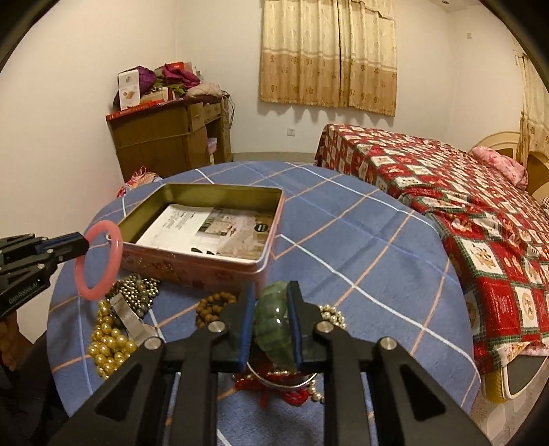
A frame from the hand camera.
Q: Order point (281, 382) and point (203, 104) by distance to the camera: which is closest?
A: point (281, 382)
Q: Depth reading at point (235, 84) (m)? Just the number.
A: 1.774
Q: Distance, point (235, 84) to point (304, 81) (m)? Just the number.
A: 0.709
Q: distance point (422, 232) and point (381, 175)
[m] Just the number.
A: 0.370
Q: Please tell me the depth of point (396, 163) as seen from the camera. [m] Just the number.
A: 0.559
